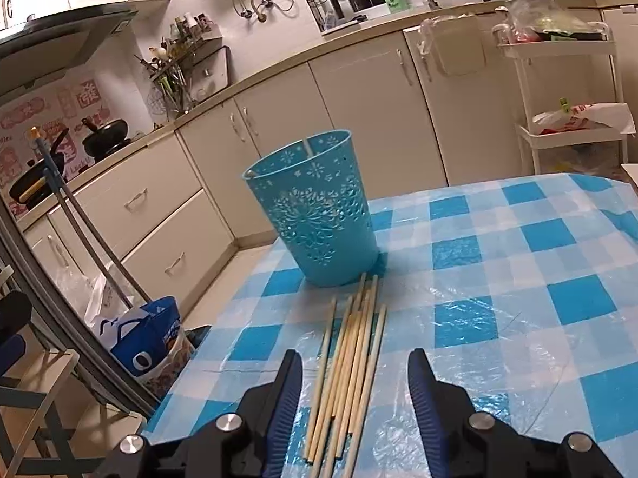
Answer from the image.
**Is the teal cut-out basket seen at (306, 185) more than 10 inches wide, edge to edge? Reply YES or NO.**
NO

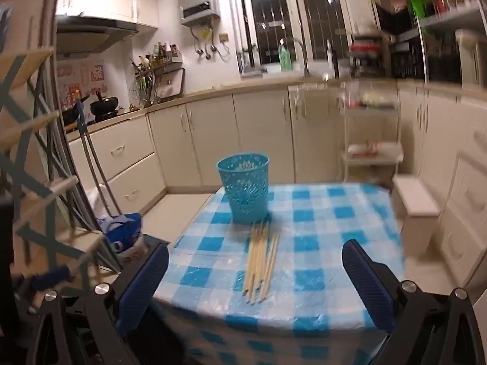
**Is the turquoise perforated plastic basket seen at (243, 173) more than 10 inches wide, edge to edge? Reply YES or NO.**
NO

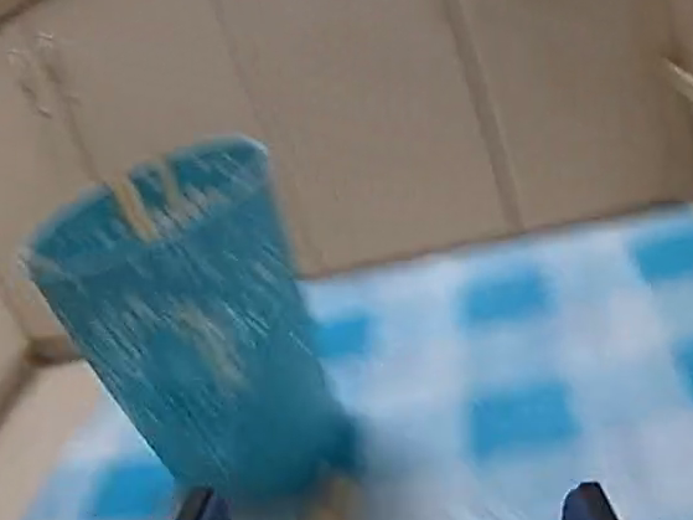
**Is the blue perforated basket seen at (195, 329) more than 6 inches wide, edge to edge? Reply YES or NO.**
NO

